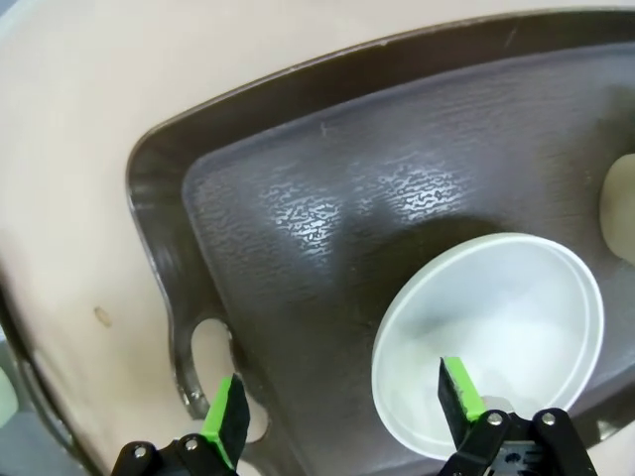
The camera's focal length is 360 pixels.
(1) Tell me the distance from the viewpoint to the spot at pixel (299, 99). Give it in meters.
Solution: 0.164 m
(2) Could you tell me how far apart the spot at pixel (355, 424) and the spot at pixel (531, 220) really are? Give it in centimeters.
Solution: 16.5 cm
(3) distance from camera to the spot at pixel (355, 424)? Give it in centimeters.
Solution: 20.8 cm
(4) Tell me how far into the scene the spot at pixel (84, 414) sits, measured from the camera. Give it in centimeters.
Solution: 20.5 cm
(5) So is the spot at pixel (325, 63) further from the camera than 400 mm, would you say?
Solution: no
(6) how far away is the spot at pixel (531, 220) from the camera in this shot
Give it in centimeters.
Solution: 18.4 cm
